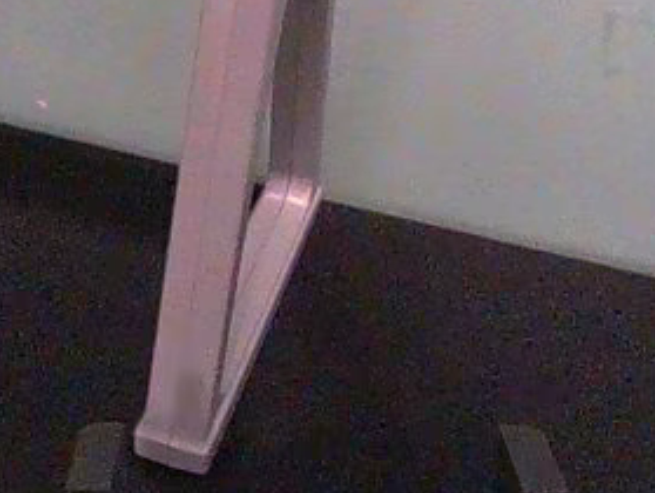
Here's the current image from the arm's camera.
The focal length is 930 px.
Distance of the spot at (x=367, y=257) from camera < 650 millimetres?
yes
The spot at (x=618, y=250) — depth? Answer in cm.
Its depth is about 43.3 centimetres.
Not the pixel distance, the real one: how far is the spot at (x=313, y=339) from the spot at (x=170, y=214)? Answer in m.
About 0.098 metres.
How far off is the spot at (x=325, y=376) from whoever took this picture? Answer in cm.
Maybe 35.0 centimetres.
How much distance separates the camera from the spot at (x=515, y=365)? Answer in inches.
Depth: 14.6 inches.
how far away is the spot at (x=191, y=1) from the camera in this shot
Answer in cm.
I'd estimate 40.8 centimetres.
